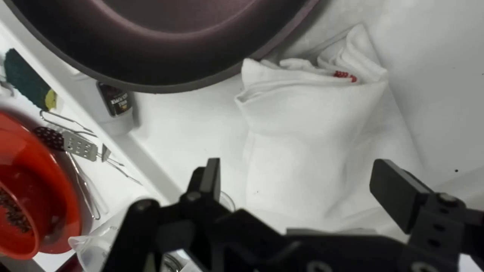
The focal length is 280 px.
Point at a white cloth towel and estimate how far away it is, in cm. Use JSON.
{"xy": [320, 110], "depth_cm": 19.2}
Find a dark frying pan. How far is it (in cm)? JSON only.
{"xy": [162, 46], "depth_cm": 25.1}
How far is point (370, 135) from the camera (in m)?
0.222
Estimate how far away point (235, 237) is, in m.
0.088
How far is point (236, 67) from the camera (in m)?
0.195
